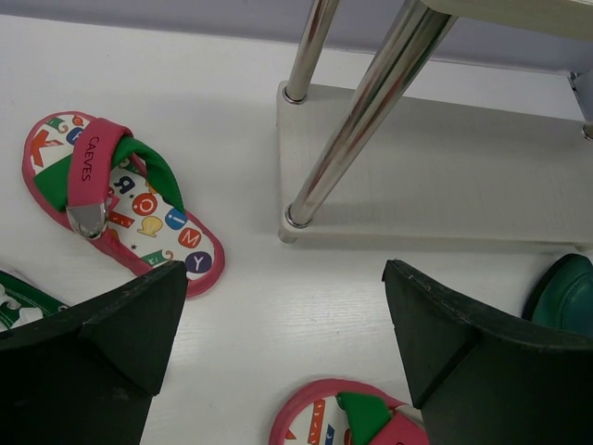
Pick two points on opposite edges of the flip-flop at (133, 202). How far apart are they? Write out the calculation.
Physical span ≈ 24.6 cm
Edges: (30, 133), (223, 262)
Span in pixels = sqrt((223 - 30)^2 + (262 - 133)^2) = 232 px
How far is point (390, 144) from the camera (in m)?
0.454
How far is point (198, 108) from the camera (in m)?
0.479
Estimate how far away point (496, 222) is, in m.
0.450
